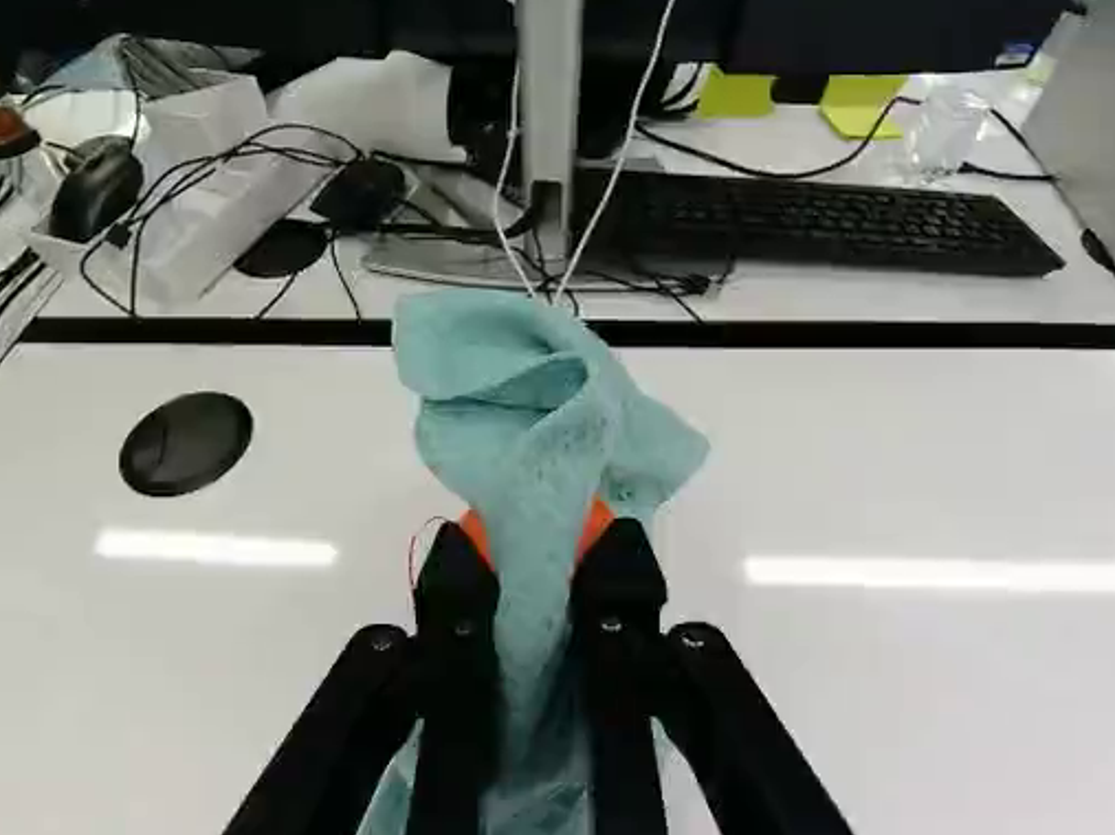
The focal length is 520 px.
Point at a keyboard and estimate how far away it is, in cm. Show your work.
Location: (821, 227)
Endpoints: (600, 216), (1033, 231)
Apparent size = √((1033 − 600)² + (231 − 216)²) = 433 px
Physical size ≈ 40.9 cm
Depth = focal length × physical size / apparent size = 520 × 40.9 / 433 = 49.1 cm
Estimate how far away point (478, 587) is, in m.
0.123
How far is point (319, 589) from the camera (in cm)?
31.4
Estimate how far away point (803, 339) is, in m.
0.442
